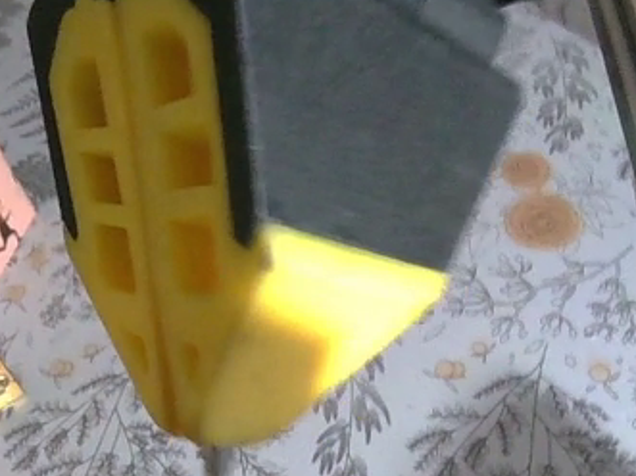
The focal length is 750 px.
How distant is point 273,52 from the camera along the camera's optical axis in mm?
85

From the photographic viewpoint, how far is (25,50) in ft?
1.992

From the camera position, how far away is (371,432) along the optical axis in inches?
13.54

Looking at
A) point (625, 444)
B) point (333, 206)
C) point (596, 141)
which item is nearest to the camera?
point (333, 206)

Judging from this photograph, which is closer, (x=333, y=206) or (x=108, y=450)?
(x=333, y=206)

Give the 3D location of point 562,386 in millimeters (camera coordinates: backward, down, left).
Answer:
(-349, 69, -112)

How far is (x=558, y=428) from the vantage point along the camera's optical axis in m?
0.335

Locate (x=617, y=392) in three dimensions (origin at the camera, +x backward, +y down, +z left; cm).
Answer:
(-34.4, 7.0, -13.5)

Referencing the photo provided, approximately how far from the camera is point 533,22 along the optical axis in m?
0.537

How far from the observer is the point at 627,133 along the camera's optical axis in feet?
1.492

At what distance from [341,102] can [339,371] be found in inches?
1.49

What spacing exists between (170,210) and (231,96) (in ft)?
0.065

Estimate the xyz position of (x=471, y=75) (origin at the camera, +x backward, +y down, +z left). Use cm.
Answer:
(-11.0, -2.3, -2.1)

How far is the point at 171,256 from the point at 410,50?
4.1cm

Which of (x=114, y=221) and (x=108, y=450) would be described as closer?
(x=114, y=221)

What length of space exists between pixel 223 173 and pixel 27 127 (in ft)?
1.624

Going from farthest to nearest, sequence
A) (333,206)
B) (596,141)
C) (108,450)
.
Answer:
(596,141) → (108,450) → (333,206)

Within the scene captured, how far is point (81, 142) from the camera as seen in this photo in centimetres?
11.1

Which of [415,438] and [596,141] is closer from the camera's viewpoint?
[415,438]

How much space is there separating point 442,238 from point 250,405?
0.036 meters

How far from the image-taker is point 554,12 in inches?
21.27

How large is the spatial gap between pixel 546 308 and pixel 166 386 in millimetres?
304

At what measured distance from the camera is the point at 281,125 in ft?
0.284
